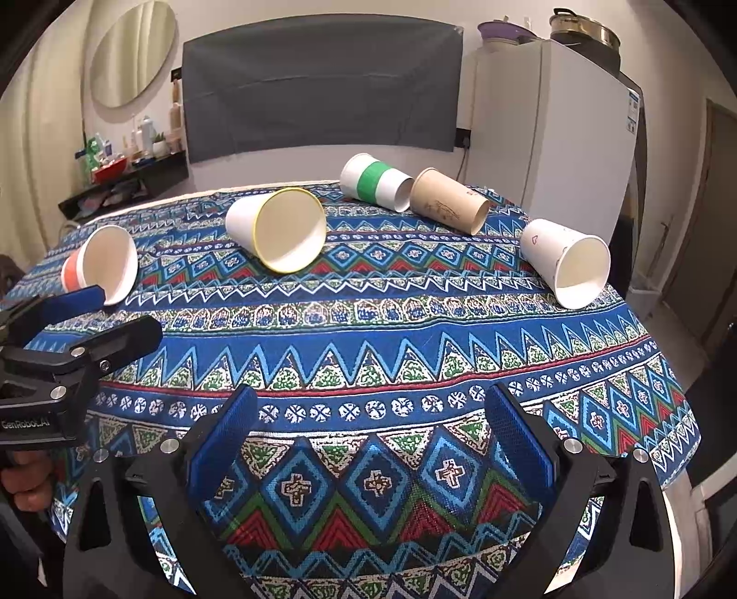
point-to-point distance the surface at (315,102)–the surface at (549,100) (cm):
82.9
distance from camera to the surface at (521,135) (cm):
66.0
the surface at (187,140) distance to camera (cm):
89.3
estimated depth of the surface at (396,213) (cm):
37.4
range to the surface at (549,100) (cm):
48.9
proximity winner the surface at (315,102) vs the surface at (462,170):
surface at (315,102)
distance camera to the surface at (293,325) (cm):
19.2
